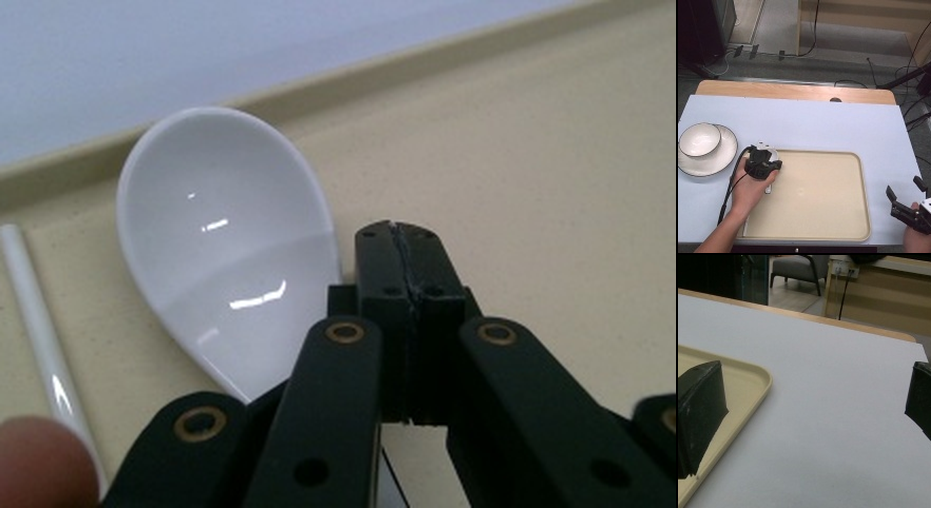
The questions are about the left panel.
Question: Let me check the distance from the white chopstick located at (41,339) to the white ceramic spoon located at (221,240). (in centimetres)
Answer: Approximately 4.1 cm.

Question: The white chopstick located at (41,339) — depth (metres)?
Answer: The white chopstick located at (41,339) sits about 0.093 m away.

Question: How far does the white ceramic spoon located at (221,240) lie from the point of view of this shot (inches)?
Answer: About 4.0 in from the camera.

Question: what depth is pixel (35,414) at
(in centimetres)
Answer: Its depth is about 9.0 cm.

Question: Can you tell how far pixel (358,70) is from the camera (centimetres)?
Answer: 12.5 cm.

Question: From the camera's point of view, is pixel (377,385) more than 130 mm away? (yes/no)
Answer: no

